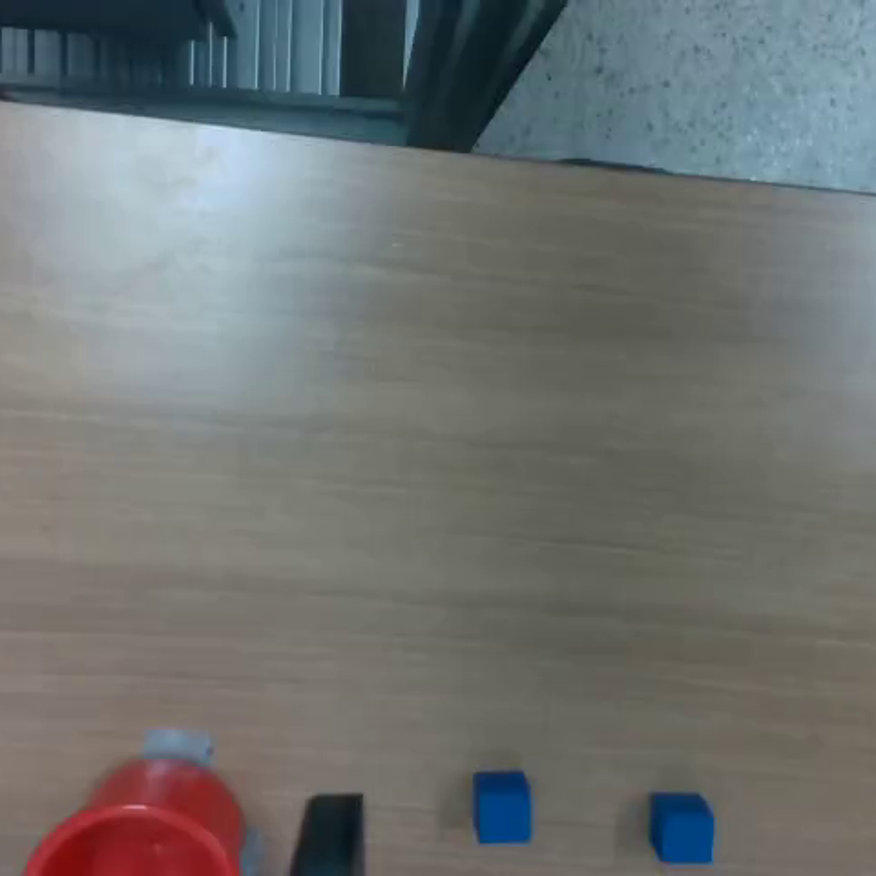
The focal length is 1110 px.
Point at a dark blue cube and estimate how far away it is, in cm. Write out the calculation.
Position in the image: (500, 792)
Edges: (473, 808), (530, 808)
Apparent size = 530 − 473 = 57 px
Actual size ≈ 2.7 cm
Distance = focal length × actual size ÷ apparent size = 1110 × 2.7 ÷ 57 = 52.6 cm
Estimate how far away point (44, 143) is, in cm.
51.0
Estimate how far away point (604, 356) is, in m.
0.544
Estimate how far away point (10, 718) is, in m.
0.540
